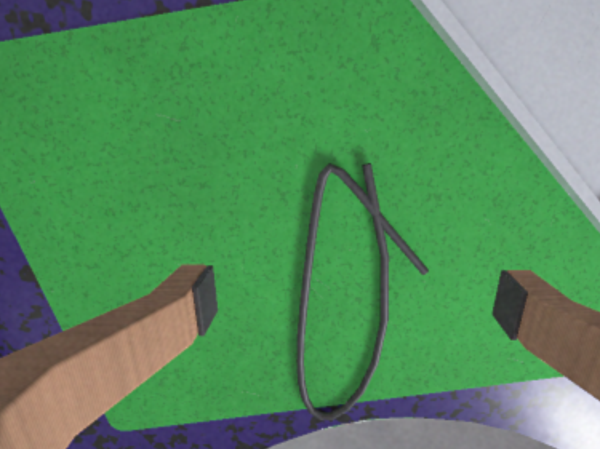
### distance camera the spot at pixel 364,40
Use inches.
Approx. 7.0 in

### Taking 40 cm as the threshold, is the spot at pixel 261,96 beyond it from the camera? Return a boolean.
False

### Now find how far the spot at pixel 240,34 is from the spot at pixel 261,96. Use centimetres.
Approx. 2.7 cm

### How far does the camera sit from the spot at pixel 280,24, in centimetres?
Approx. 18.0 cm

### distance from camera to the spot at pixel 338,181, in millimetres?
Approx. 200 mm

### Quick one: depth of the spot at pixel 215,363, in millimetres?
Approx. 241 mm

